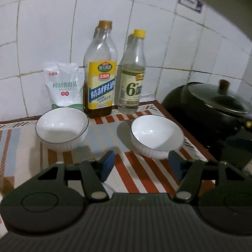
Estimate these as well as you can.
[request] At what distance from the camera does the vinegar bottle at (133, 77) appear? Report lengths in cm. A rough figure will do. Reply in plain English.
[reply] In camera coordinates, the vinegar bottle at (133, 77) has a depth of 38 cm.
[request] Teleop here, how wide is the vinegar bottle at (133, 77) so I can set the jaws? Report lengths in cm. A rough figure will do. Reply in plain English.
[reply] The real width of the vinegar bottle at (133, 77) is roughly 6 cm.
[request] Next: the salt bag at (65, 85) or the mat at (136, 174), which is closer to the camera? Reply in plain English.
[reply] Comparing how far the salt bag at (65, 85) and the mat at (136, 174) are from the camera, the nearer is the mat.
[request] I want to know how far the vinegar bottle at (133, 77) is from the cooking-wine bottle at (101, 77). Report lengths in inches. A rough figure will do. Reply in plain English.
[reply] Between the vinegar bottle at (133, 77) and the cooking-wine bottle at (101, 77), the distance is 3 in.
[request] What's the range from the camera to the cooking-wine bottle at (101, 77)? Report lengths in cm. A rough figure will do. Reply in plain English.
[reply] In this image, the depth of the cooking-wine bottle at (101, 77) is roughly 34 cm.
